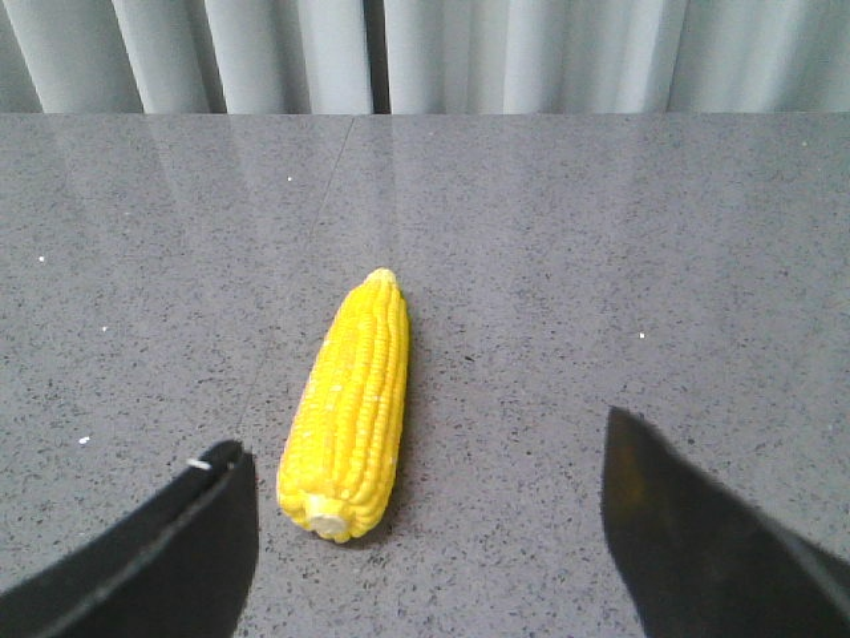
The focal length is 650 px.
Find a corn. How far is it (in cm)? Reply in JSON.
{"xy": [338, 461], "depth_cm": 27.3}
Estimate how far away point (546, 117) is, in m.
0.657
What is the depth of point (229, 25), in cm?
63.5
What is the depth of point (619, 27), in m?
0.624
